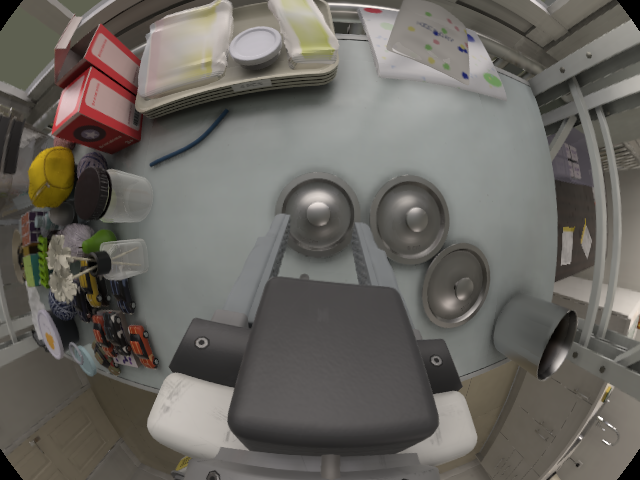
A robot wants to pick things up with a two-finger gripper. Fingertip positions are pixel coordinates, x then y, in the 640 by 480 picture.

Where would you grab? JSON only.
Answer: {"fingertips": [[297, 204], [338, 224]]}

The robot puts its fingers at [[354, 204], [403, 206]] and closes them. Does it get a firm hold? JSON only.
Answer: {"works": false, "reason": "finger_hits_object"}

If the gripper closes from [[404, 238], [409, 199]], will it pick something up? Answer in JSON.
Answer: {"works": true}

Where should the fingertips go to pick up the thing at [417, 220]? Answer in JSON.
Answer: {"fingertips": [[410, 198], [412, 241]]}

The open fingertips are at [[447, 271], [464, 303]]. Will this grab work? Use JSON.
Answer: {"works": true}

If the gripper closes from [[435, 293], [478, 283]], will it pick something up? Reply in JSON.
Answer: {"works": true}

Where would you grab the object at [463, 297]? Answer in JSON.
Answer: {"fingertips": [[450, 304], [466, 267]]}

